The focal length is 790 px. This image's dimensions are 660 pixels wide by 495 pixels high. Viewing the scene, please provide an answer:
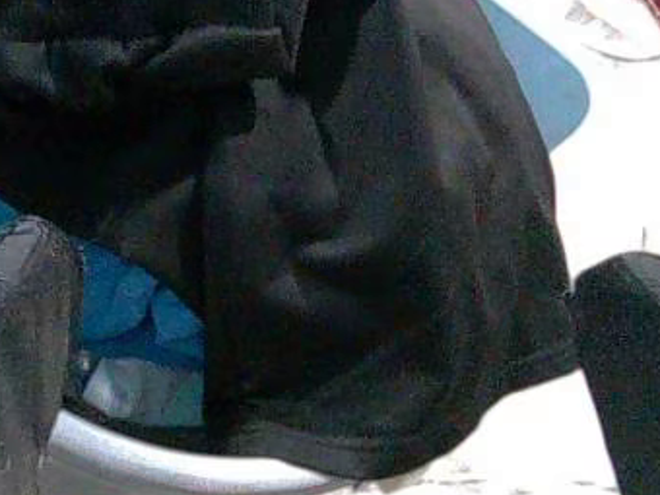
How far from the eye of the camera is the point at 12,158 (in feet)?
0.978

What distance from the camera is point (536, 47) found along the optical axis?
1.644 feet

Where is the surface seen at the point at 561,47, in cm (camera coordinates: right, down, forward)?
(14.3, -12.4, 50.0)

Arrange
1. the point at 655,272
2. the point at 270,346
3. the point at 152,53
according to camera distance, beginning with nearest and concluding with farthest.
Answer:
the point at 655,272 < the point at 152,53 < the point at 270,346

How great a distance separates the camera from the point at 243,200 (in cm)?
29.6

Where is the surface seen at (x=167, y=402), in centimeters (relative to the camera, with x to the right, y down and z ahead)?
(-7.9, 7.6, 37.5)

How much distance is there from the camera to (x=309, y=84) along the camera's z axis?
304 millimetres

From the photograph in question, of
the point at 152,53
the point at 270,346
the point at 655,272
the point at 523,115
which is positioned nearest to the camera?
the point at 655,272

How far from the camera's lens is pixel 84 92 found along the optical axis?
0.277 metres

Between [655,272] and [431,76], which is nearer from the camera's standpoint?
[655,272]

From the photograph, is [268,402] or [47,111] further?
[268,402]

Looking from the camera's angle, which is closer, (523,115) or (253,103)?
(253,103)

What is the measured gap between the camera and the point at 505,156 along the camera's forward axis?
36.7 cm

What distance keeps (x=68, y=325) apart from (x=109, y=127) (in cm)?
21.0

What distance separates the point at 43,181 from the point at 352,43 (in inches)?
5.18

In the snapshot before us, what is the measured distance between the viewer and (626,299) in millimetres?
94

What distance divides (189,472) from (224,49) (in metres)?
0.159

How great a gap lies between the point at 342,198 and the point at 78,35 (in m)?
0.115

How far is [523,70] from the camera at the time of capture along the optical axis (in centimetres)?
50.8

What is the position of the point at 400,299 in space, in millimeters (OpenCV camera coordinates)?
(28, 21, 318)

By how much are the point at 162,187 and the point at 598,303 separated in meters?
0.221

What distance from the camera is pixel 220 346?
1.047ft

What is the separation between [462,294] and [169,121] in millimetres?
138
